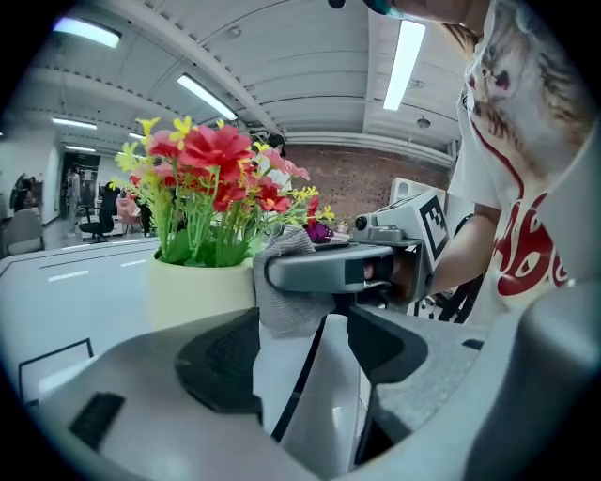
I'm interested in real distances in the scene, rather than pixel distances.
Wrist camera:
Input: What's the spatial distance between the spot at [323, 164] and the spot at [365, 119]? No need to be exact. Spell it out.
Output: one hundred twenty-three centimetres
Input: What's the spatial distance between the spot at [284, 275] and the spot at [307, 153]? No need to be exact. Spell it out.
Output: three hundred forty-one centimetres
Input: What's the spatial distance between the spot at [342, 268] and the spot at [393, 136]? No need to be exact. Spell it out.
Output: three hundred sixty-one centimetres
